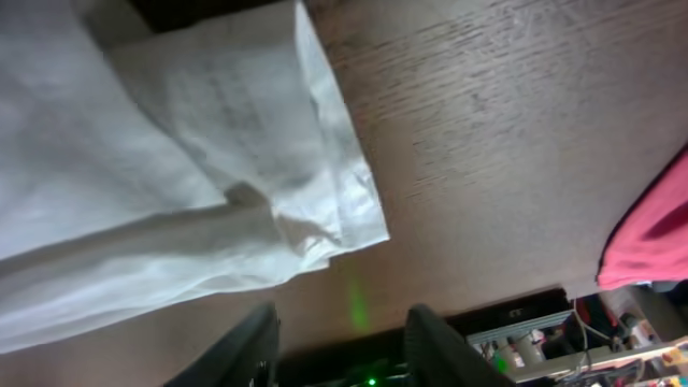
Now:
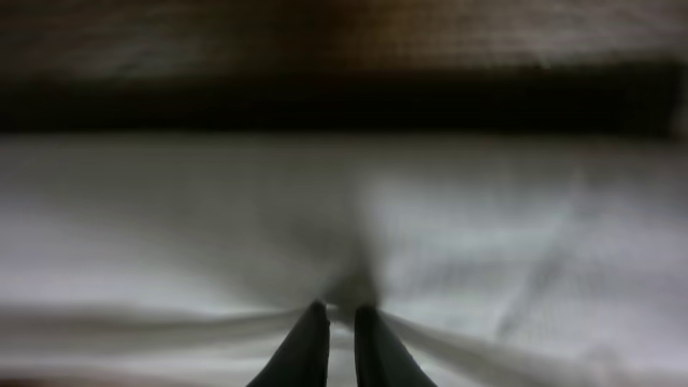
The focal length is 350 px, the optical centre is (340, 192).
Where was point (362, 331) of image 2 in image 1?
on the gripper
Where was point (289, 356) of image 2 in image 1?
on the gripper
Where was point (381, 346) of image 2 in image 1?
on the gripper
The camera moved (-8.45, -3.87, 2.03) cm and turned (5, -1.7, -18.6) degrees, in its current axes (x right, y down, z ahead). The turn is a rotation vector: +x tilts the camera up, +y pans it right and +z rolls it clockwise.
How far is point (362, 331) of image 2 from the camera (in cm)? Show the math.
Same point in image 1: it moves with the camera, so can't triangulate
Estimated depth ≈ 7.8 cm
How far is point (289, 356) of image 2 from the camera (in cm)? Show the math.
Same point in image 1: it moves with the camera, so can't triangulate
Estimated depth ≈ 6.4 cm
